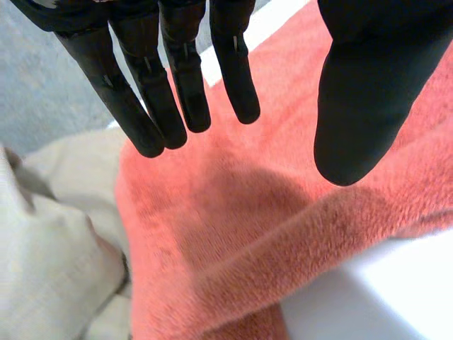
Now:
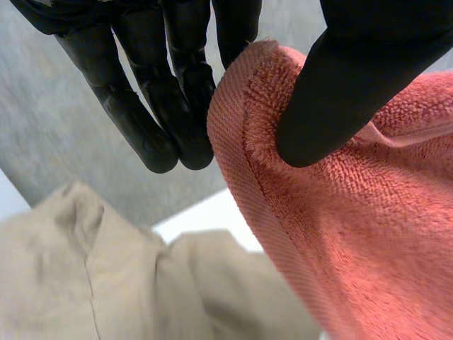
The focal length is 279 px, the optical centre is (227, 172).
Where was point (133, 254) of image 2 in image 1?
out of view
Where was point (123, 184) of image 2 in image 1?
[8, 113]
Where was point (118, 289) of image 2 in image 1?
out of view
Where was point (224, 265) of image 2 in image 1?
[95, 154]
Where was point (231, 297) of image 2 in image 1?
[101, 184]
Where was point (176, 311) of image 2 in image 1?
out of view
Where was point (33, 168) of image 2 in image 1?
out of view
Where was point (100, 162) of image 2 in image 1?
out of view
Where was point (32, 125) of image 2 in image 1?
out of view
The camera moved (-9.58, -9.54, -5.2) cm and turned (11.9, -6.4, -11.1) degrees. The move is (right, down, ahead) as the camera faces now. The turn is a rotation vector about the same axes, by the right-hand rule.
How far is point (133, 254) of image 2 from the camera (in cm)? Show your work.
In image 1: out of view, so can't triangulate
Depth by eye ≈ 27.9 cm
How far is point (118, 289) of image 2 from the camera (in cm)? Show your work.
In image 1: out of view, so can't triangulate
Depth by eye ≈ 24.9 cm
